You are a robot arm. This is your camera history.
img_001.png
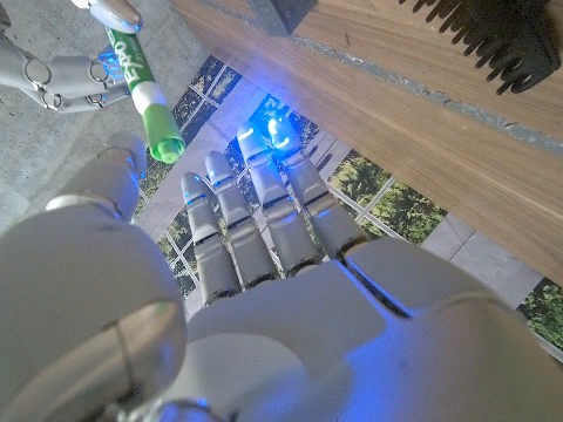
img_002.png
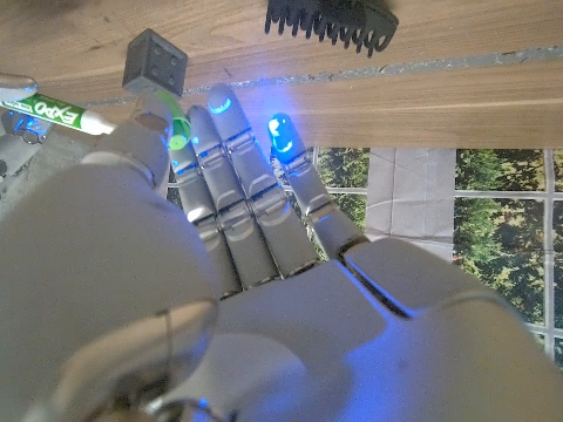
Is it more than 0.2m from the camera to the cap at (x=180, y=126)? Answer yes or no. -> No.
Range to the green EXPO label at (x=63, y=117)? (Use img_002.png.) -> ~0.197m.
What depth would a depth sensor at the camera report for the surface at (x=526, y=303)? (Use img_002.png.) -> ~0.457m.
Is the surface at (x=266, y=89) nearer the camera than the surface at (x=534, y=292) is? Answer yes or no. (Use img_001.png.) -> No.
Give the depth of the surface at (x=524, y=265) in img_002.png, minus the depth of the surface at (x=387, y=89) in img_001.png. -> 0.105m.
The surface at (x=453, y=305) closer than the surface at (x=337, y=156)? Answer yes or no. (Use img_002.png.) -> Yes.
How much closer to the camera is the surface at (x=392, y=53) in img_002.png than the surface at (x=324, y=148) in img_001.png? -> 0.358m.
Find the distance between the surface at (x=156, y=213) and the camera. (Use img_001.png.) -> ~0.836m.
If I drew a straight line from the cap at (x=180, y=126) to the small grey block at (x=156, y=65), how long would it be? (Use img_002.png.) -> ~0.235m.
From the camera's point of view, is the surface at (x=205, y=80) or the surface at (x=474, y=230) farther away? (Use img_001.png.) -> The surface at (x=205, y=80).
